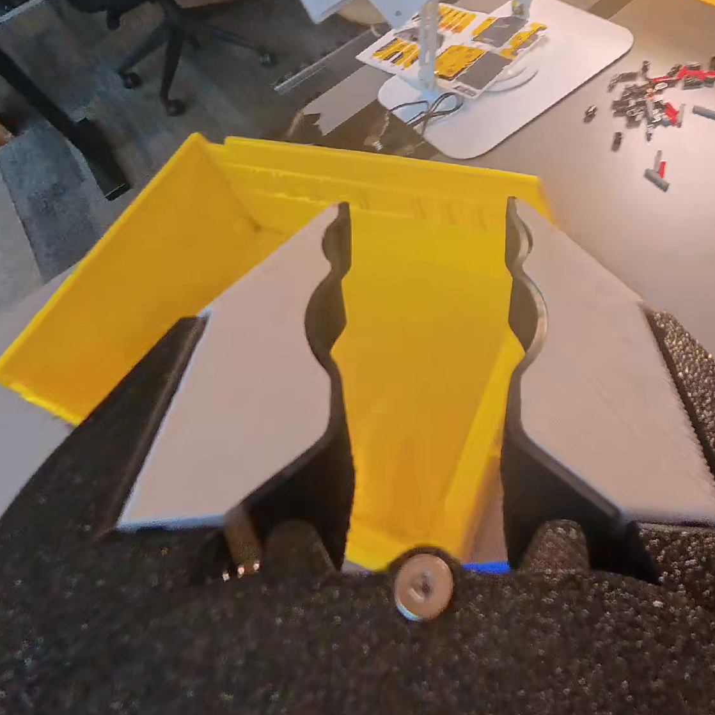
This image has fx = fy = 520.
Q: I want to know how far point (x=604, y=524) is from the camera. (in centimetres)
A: 6.5
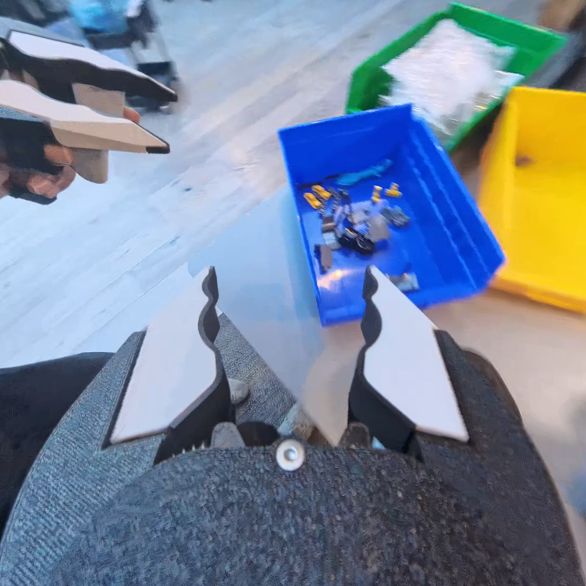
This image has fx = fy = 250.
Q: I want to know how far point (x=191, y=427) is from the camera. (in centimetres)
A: 6.5
